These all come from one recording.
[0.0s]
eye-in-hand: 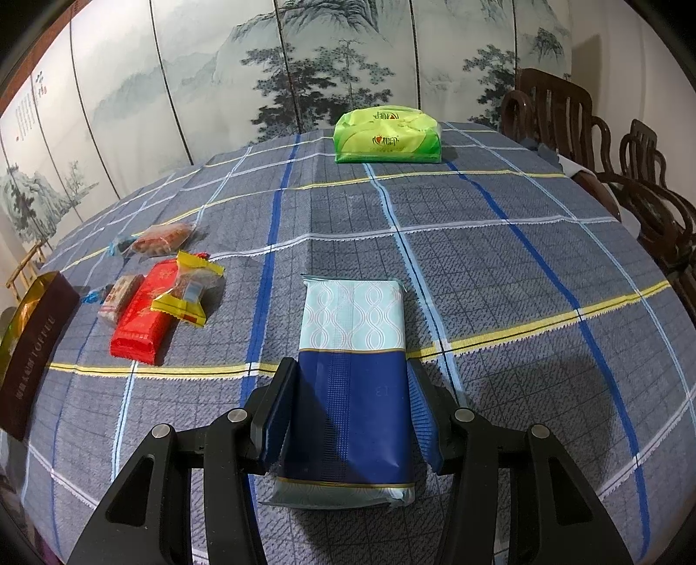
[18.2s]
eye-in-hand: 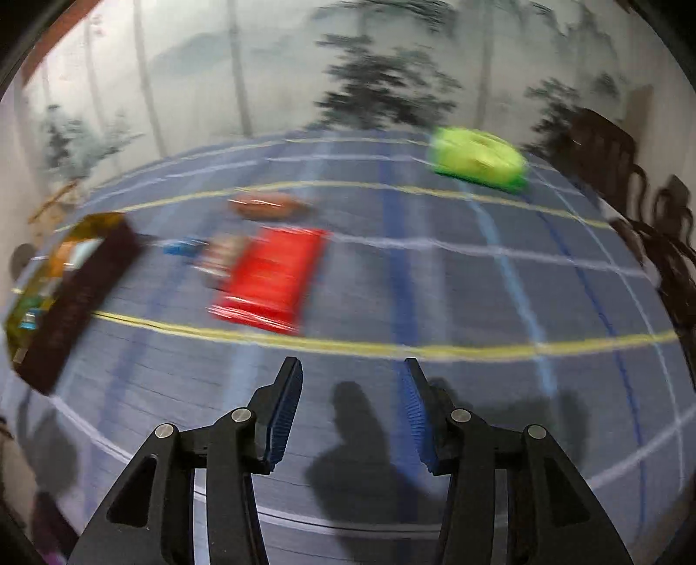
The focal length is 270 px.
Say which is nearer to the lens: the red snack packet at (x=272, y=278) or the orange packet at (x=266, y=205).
the red snack packet
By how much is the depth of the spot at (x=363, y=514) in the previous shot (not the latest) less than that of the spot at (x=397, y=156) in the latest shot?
309 millimetres
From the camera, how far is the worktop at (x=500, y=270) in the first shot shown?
164 millimetres
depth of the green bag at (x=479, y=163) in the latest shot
303 millimetres
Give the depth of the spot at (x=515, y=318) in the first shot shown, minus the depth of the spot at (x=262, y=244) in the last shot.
-88 millimetres
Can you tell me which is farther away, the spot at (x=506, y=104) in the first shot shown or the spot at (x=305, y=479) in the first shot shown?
the spot at (x=506, y=104) in the first shot shown
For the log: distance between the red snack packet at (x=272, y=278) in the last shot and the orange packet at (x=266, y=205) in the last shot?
108 millimetres
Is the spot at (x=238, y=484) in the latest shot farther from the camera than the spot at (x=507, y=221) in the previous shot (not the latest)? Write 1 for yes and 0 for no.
0
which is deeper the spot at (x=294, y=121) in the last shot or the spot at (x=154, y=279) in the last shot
the spot at (x=294, y=121) in the last shot
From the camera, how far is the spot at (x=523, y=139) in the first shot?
770 millimetres
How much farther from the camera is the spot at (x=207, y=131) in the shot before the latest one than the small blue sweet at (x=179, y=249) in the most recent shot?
573 millimetres
